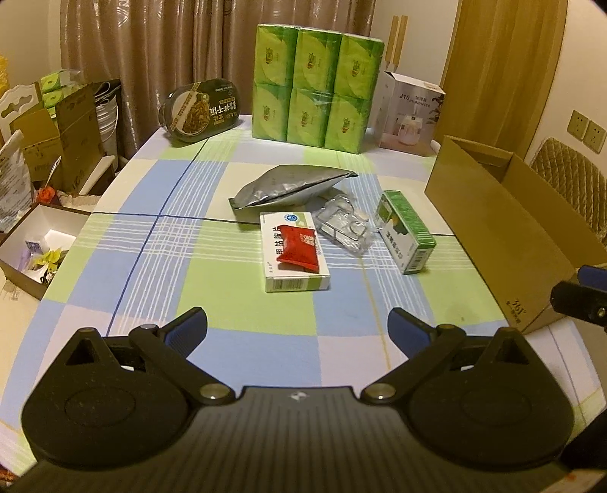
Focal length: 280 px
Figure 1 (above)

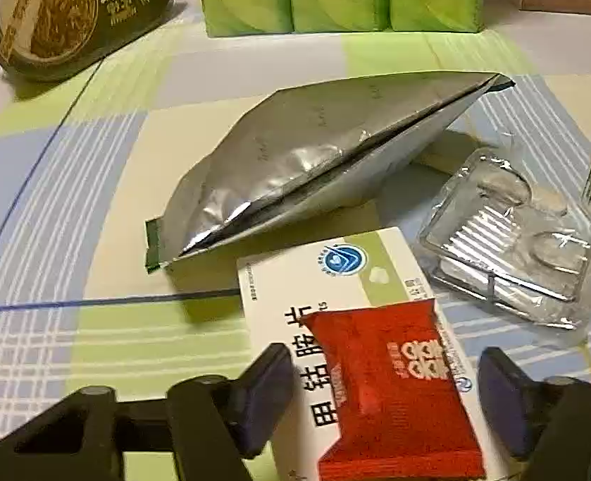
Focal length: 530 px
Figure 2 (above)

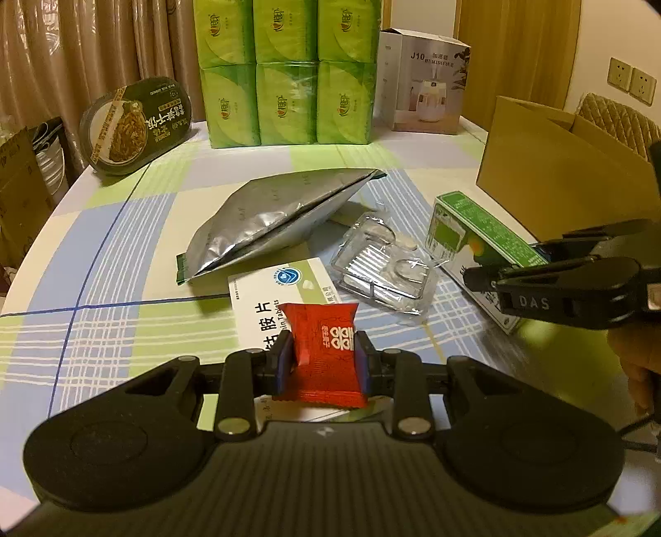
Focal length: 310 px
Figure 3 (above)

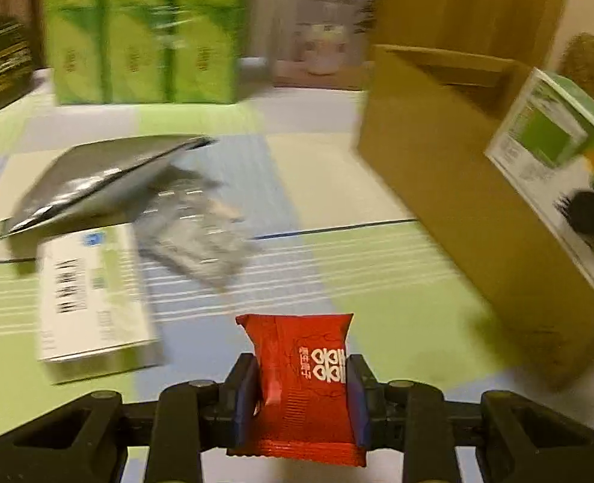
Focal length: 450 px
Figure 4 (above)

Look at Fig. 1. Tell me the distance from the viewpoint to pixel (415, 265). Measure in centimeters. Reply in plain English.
Its depth is about 34.4 cm.
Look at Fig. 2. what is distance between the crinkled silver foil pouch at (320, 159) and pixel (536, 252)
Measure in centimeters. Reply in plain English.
Roughly 10.6 cm.
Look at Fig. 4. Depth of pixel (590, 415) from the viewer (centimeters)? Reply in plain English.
About 26.0 cm from the camera.
